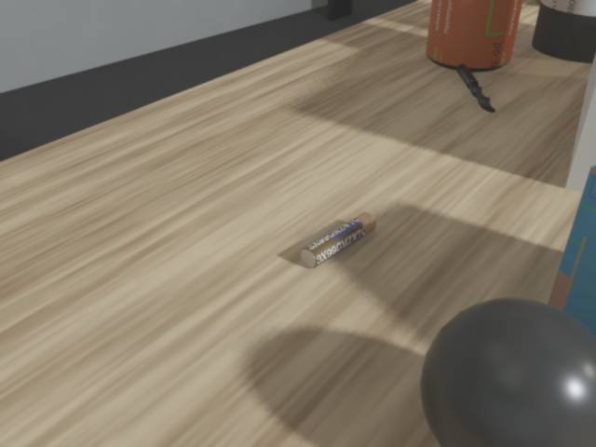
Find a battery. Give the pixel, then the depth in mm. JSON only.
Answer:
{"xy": [338, 239], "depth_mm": 278}

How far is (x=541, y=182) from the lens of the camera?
1.122 feet

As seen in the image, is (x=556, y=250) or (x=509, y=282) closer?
(x=509, y=282)

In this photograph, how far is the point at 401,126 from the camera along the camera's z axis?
0.406 metres

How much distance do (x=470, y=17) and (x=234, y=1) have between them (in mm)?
2845

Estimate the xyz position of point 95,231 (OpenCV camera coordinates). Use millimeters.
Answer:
(-104, 4, 299)

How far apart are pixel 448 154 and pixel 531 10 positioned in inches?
15.58

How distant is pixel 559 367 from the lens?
0.503ft

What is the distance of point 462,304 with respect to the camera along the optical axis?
25.4 centimetres

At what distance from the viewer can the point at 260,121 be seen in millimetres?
412

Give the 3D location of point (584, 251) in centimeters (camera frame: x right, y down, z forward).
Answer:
(10.6, 1.1, 21.7)

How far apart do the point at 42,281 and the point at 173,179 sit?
10.4 centimetres

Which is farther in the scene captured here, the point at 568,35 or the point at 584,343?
the point at 568,35

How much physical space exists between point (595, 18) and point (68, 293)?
0.473 metres

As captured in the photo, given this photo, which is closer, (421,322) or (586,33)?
(421,322)

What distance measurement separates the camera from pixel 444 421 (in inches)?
6.51

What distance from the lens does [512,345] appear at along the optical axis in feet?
0.519

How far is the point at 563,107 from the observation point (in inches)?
17.09
